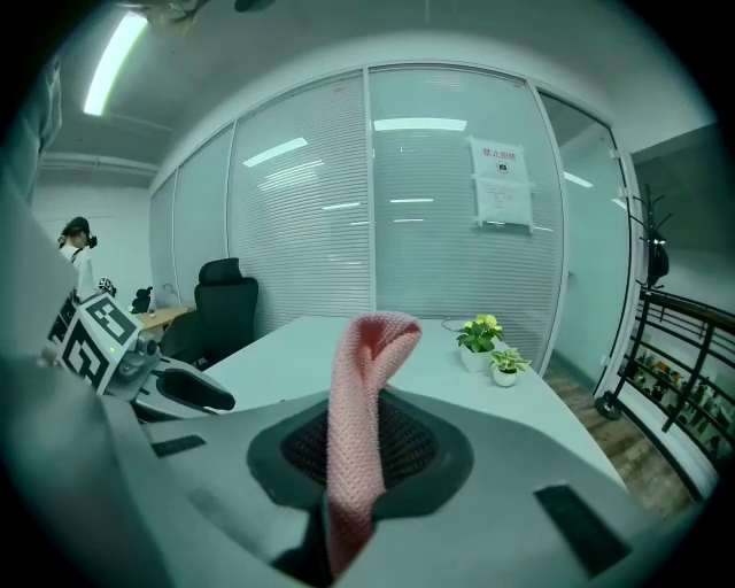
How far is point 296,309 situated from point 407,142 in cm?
109.7

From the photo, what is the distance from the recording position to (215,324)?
90.5 centimetres

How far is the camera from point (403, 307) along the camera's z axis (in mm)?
882

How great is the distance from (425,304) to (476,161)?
2.531ft

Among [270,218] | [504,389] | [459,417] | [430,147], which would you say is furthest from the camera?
[270,218]

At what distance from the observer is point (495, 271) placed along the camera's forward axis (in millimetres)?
742

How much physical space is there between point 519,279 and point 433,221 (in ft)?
1.76

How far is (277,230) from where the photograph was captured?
920 millimetres

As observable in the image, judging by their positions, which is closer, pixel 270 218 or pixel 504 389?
pixel 504 389

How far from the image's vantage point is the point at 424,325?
76.5cm

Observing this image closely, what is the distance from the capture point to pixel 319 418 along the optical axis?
64mm

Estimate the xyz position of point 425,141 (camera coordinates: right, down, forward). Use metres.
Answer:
(0.285, -0.785, 0.667)

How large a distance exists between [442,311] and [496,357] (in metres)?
0.50

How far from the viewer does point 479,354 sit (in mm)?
384

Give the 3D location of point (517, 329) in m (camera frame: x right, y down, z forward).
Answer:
(0.814, 0.162, 0.771)

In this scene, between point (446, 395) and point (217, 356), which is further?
point (217, 356)

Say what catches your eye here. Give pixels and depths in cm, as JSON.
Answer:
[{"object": "cloth", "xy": [369, 357], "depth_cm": 9.9}]

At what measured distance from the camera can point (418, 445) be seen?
0.05 metres
